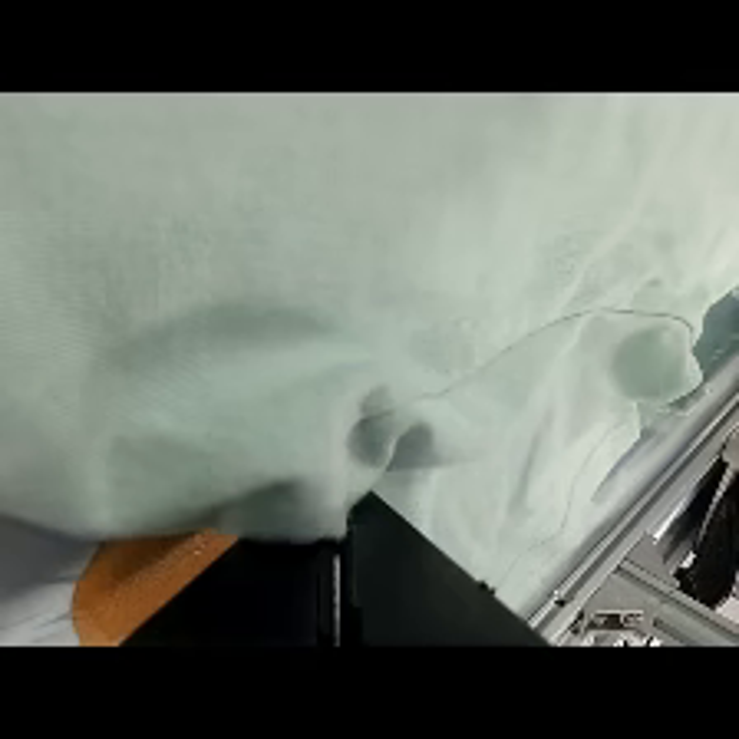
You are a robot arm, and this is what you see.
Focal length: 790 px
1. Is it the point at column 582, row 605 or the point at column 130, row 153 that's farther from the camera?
the point at column 582, row 605
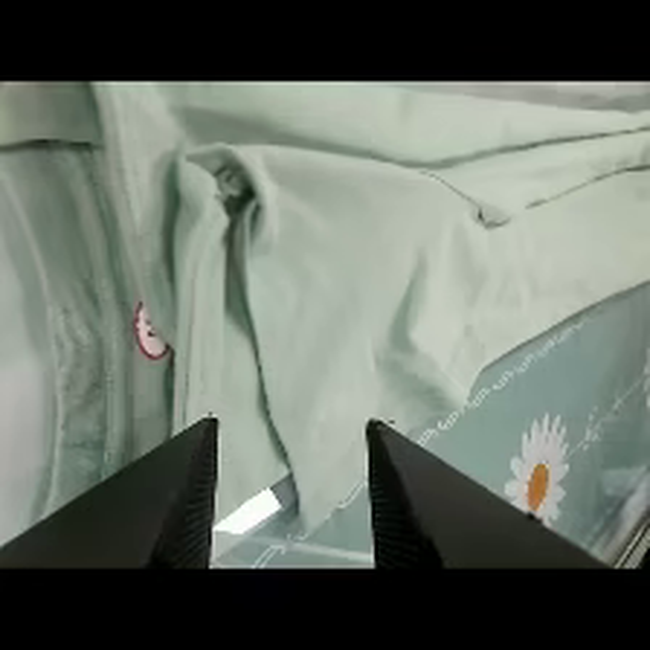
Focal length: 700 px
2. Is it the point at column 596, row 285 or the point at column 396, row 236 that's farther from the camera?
the point at column 596, row 285
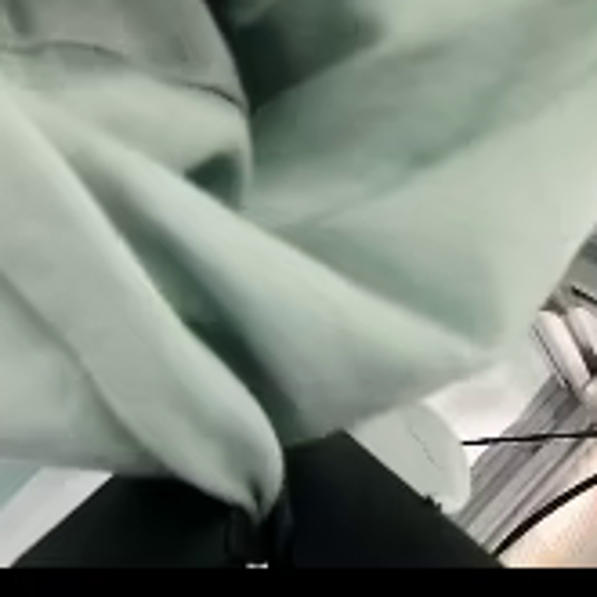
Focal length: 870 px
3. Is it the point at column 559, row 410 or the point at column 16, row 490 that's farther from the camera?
the point at column 559, row 410
